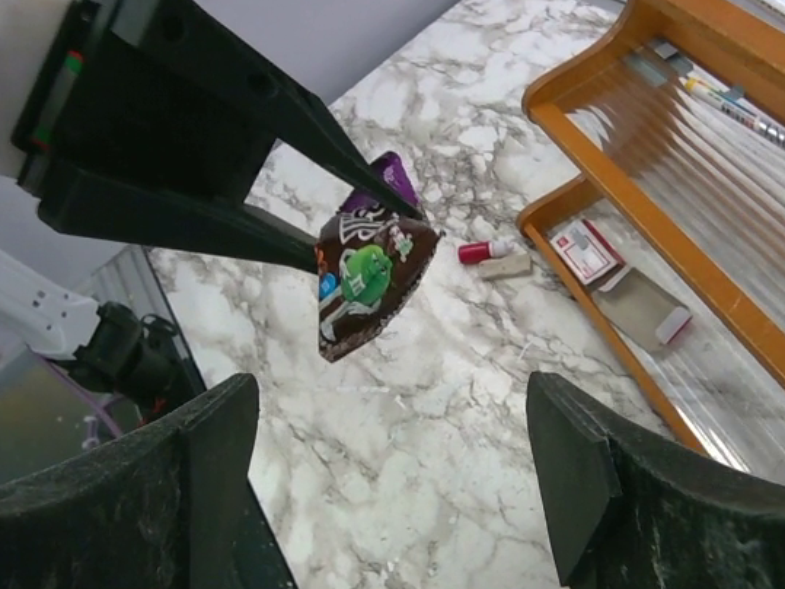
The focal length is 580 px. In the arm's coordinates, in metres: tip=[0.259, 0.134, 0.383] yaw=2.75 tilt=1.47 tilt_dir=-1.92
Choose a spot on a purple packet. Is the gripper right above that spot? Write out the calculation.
Purple packet: at (389, 165)
Where the gripper would land: (578, 578)
Offset right in the picture ≈ -0.022 m
Offset up in the picture ≈ 0.136 m
Picture right, in the arm's axes = (cos(yaw), sin(yaw)) = (cos(2.75), sin(2.75)) = (-0.924, 0.382)
Picture up, in the arm's axes = (-sin(yaw), cos(yaw)) = (-0.382, -0.924)
Move = offset right * picture right + offset up * picture up = -0.022 * (-0.924, 0.382) + 0.136 * (-0.382, -0.924) = (-0.032, -0.134) m
New position = tip + move = (0.259, 0.134) + (-0.032, -0.134) = (0.227, 0.000) m
Distance to move = sqrt((-0.032)^2 + (-0.134)^2) = 0.138 m
Lined up (within 0.02 m)? 0.138 >= 0.02, so no
